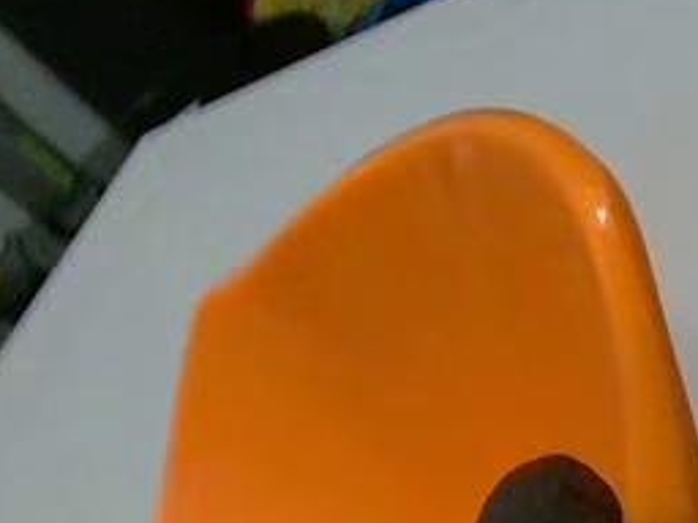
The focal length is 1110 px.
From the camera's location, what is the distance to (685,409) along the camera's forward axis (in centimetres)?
8.0

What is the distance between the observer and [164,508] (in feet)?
0.750

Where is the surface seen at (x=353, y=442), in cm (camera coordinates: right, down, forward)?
(0.1, 3.3, 20.3)

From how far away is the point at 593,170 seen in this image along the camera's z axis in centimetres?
10.4

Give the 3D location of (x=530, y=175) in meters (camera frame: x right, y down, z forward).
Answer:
(0.019, -0.009, 0.117)

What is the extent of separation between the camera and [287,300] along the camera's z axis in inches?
7.89

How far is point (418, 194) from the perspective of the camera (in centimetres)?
15.1

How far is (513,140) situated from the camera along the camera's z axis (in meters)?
0.119

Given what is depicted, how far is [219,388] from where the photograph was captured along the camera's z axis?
0.717 feet

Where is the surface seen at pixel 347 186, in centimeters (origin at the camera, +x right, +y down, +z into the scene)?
(0.0, -1.1, 16.8)

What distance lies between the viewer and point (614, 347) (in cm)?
8.7

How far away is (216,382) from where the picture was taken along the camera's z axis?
21.9 centimetres
